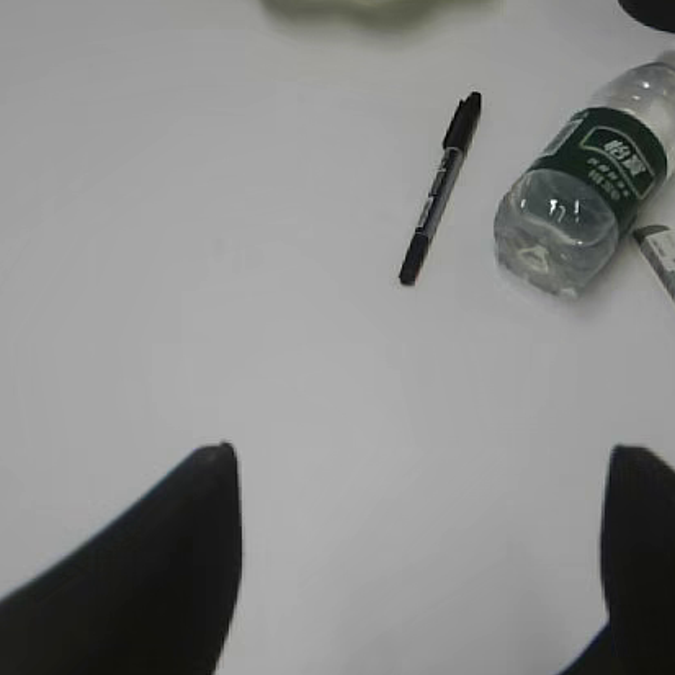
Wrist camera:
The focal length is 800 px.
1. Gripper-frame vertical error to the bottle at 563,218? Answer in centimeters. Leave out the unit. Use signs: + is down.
3.1
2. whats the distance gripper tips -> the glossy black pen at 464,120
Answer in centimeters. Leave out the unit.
36.7
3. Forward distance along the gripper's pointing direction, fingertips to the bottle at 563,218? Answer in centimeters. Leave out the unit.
26.3
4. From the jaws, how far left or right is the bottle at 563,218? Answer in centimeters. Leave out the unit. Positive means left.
-7.1
